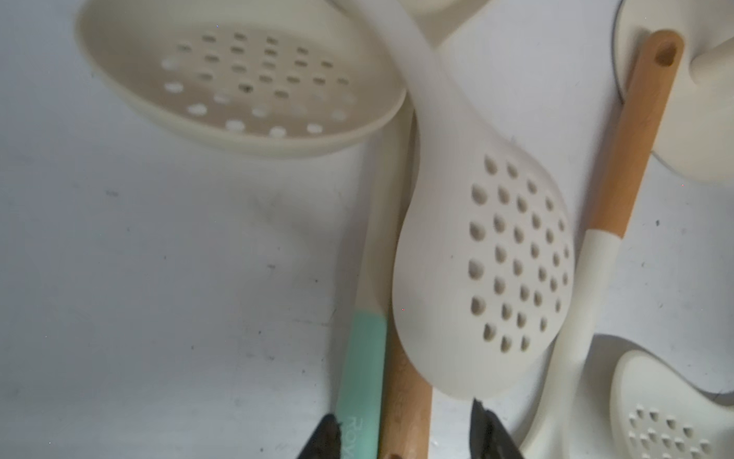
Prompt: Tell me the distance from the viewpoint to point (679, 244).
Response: About 19.7 centimetres.

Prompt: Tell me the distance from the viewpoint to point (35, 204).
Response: About 14.4 centimetres.

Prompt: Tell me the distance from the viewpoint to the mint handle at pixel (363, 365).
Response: About 14.9 centimetres.

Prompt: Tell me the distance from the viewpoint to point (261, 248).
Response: About 15.6 centimetres.

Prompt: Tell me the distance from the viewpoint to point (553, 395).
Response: About 16.2 centimetres.

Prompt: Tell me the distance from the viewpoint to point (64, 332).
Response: About 14.1 centimetres.

